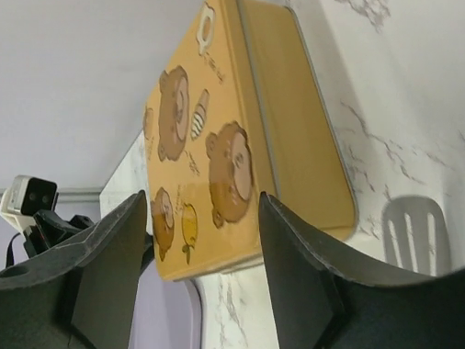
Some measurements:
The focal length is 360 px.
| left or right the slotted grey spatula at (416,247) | right |
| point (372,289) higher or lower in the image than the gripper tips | lower |
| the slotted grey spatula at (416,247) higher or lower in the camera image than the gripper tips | lower |
